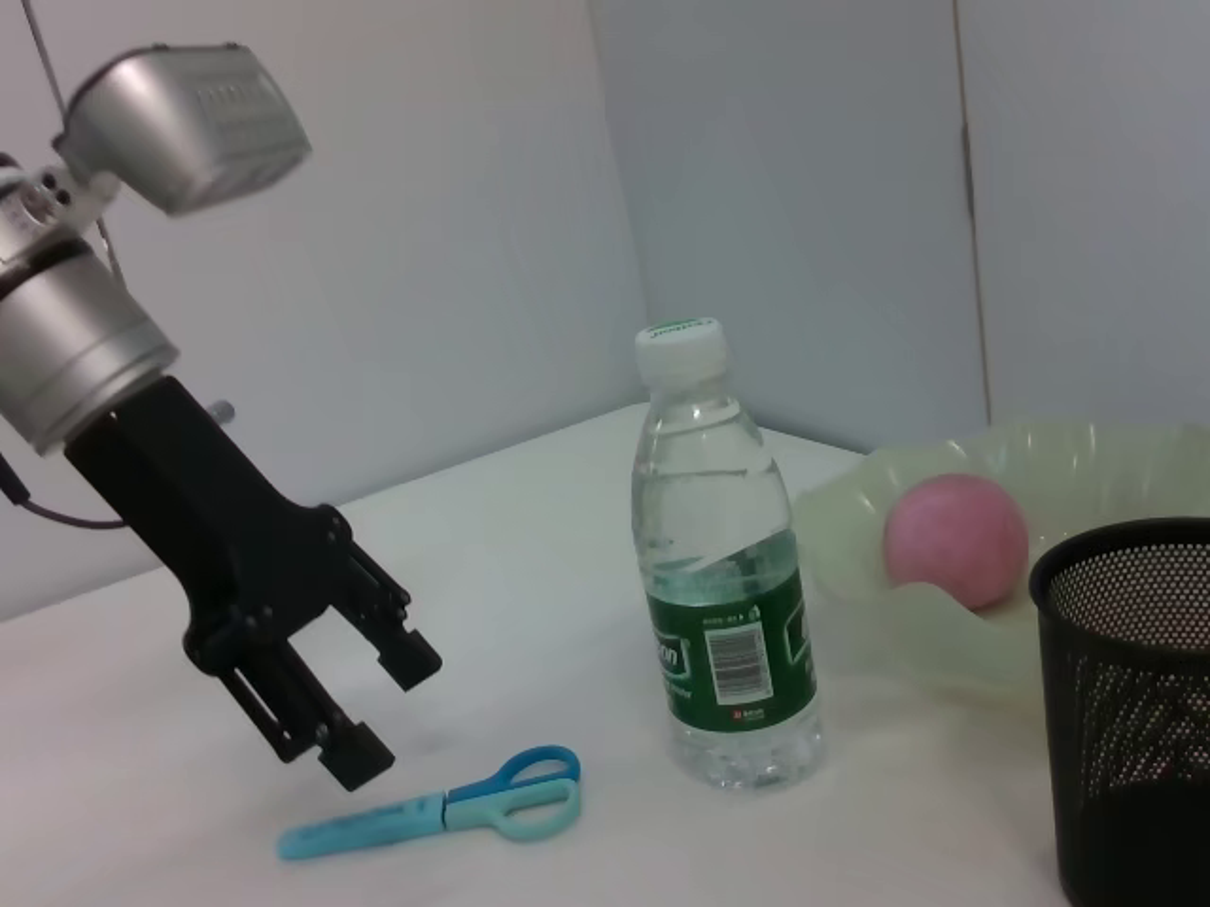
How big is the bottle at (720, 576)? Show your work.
Actual size ≈ 18.0 cm
Edge pixels: (678, 321), (756, 787)
Size in pixels = √((756 − 678)² + (787 − 321)²) = 472 px
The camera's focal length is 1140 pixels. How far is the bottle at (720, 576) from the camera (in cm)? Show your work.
Depth = focal length × actual size / size in pixels = 1140 × 18.0 / 472 = 43.5 cm
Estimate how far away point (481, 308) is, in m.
0.909
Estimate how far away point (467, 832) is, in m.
0.451
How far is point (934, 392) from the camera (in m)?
0.687
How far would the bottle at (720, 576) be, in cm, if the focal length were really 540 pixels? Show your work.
Depth = focal length × actual size / size in pixels = 540 × 18.0 / 472 = 20.6 cm
